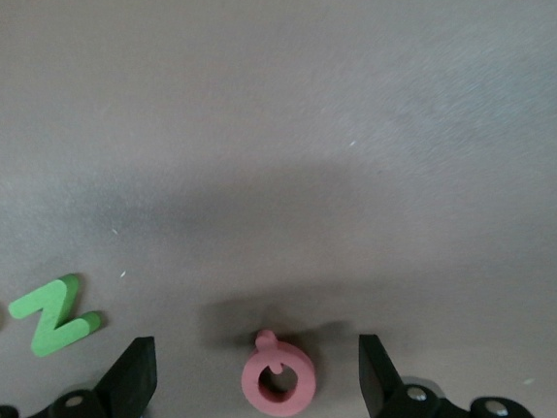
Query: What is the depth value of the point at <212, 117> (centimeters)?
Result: Approximately 16.1 centimeters.
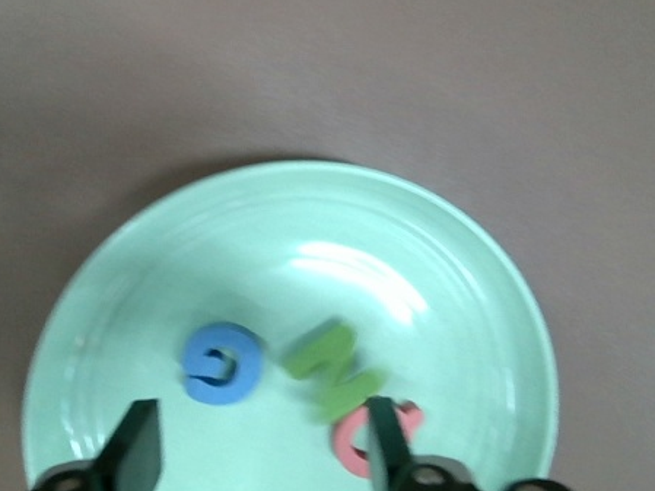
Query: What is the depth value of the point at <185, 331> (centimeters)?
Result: Approximately 21.6 centimeters.
